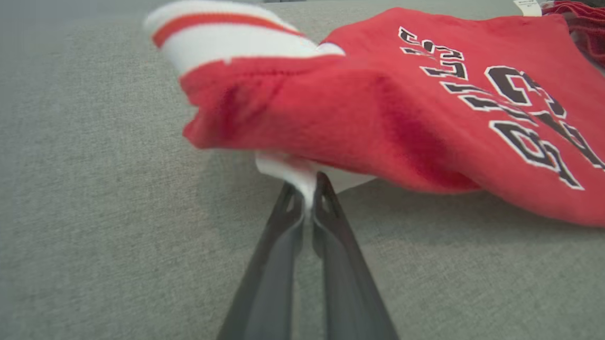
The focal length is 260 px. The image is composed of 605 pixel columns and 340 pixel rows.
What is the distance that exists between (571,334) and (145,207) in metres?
0.22

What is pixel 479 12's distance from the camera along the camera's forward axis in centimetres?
34.3

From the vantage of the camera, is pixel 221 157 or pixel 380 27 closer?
pixel 221 157

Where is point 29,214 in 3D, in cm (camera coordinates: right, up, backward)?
(-12.9, -2.1, -11.5)

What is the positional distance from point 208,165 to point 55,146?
0.284 feet

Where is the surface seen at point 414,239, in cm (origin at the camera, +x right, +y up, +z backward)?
(5.8, -3.6, -13.3)

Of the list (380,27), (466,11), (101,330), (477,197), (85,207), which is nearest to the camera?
(101,330)

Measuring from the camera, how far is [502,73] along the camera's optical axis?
0.20 metres

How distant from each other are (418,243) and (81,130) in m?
0.20

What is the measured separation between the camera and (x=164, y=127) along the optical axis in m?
0.15

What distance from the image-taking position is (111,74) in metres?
0.17

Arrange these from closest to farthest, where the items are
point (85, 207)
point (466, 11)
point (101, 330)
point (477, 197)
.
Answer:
point (101, 330), point (85, 207), point (477, 197), point (466, 11)

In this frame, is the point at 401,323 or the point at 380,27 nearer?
the point at 401,323

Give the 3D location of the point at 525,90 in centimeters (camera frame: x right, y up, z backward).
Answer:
(16.9, 6.0, -18.9)

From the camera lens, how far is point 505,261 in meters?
0.14

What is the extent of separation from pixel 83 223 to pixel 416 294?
0.521 feet

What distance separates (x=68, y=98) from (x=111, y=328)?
14.5 centimetres

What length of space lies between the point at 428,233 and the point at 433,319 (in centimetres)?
4.0

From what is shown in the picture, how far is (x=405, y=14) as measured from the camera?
22.3 cm

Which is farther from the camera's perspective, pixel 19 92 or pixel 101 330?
pixel 19 92

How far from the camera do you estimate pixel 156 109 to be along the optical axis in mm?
160

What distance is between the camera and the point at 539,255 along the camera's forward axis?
0.14 metres

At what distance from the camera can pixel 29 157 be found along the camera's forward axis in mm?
131
